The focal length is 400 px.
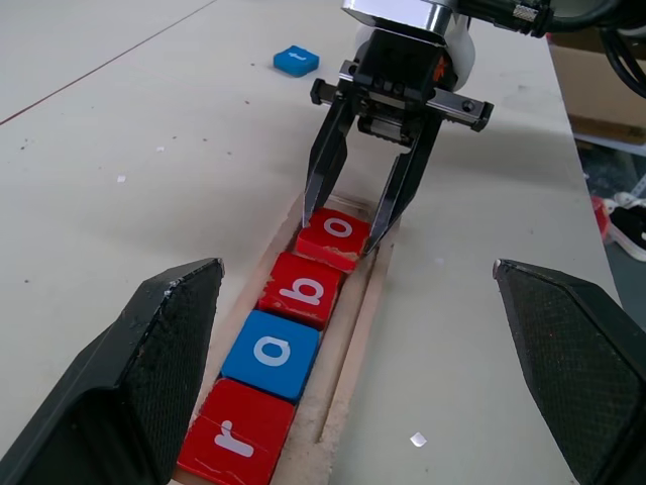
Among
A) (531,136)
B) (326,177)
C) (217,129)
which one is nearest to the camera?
(326,177)

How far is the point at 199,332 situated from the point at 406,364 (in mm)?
104

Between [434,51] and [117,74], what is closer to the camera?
[434,51]

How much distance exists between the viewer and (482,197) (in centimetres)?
24.8

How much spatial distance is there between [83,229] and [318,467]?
0.497 feet

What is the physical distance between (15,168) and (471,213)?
0.254 m

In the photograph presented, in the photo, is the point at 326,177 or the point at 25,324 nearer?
the point at 25,324

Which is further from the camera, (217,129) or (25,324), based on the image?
(217,129)

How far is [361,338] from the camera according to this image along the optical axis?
6.54 inches

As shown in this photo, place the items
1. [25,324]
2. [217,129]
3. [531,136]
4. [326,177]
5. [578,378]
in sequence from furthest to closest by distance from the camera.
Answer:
[531,136] > [217,129] > [326,177] > [25,324] > [578,378]

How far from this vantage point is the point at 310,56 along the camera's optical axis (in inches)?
13.26

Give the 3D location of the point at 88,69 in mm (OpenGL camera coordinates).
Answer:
(-173, 130, -289)

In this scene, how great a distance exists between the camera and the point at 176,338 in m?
0.073

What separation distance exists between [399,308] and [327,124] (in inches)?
3.98

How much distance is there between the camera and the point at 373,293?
18.3 cm

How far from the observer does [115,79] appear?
0.285 meters

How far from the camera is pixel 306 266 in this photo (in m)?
0.183

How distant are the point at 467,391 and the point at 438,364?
1.5 centimetres

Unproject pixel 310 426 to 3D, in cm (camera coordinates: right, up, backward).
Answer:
(-0.4, -6.4, -14.0)

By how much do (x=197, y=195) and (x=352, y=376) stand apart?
0.419ft

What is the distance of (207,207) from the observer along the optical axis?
0.211 m

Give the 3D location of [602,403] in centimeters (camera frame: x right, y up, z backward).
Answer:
(4.5, -2.5, -6.3)

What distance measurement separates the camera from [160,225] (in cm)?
19.8
